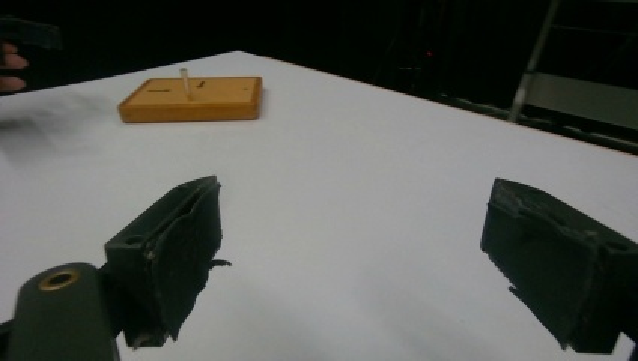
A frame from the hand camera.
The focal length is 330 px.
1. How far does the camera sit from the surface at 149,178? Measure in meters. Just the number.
0.309
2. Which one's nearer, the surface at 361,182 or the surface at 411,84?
surface at 361,182
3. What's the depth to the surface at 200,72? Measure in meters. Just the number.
0.593
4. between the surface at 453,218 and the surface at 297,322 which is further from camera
surface at 453,218
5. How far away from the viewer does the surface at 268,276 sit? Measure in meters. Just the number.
0.216
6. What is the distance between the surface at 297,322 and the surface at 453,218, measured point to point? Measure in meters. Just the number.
0.154
